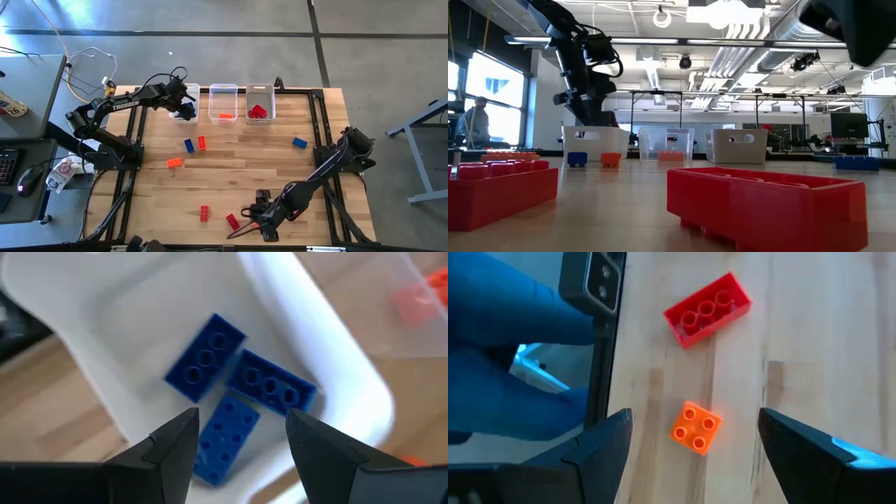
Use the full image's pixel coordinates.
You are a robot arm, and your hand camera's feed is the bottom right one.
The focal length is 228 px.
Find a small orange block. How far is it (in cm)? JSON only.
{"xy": [696, 428], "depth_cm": 17.4}
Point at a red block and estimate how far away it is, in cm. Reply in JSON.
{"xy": [707, 308], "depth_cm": 18.6}
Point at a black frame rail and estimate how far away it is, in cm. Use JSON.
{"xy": [605, 357], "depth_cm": 21.5}
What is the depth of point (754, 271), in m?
0.199
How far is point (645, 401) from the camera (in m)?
0.203
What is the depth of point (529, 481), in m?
0.042
